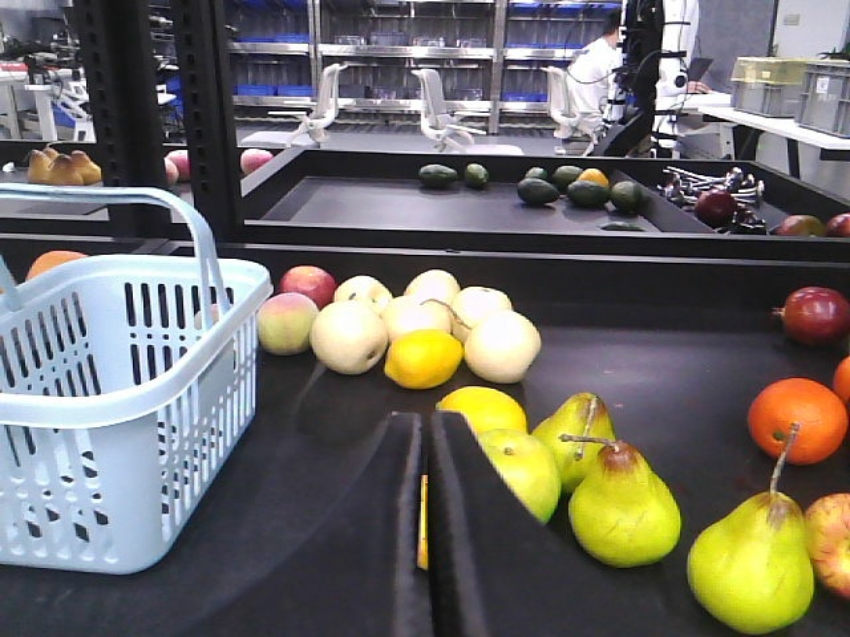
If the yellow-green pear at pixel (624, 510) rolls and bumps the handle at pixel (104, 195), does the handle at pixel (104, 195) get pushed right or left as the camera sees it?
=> left
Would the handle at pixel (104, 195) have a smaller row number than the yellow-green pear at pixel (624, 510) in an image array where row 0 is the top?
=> yes
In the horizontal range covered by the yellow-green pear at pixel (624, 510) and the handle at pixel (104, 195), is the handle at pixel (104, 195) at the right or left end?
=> left
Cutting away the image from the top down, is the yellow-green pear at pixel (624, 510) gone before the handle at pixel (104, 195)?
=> no
